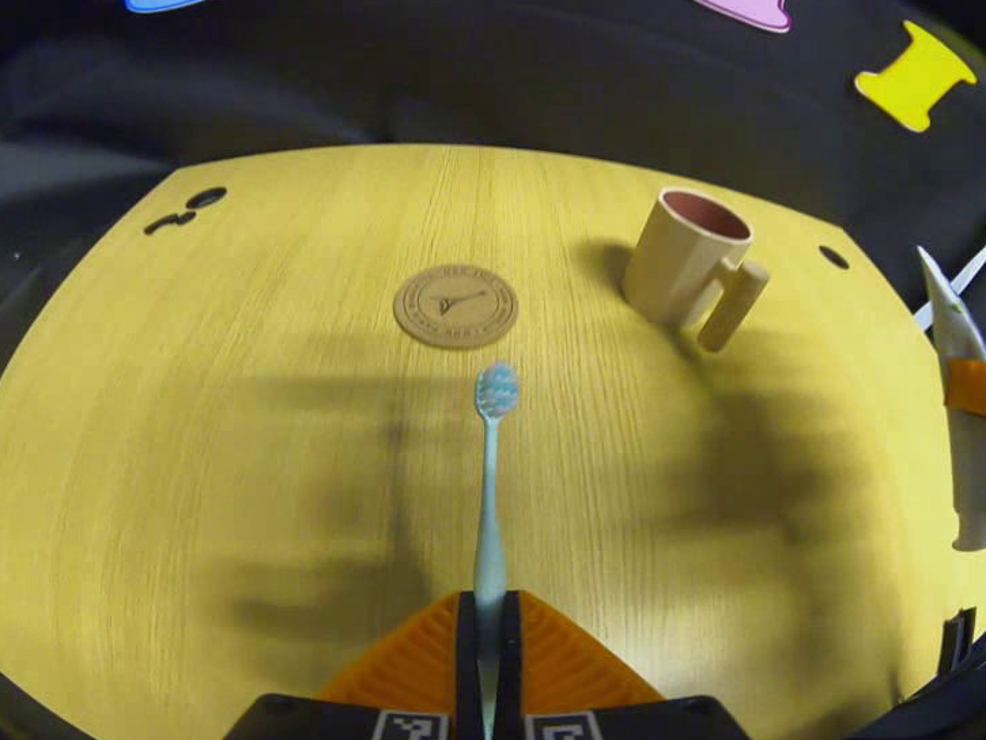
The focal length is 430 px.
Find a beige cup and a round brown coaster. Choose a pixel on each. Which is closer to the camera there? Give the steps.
Beige cup: at (691, 271), depth ≈ 26.5 cm
Round brown coaster: at (456, 308), depth ≈ 31.0 cm
Compare the depths: 26.5 < 31.0
Answer: beige cup
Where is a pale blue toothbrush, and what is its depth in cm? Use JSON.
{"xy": [491, 593], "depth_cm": 12.9}
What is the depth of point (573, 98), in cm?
39.6
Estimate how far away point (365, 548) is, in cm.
20.8
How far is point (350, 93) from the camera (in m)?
0.380
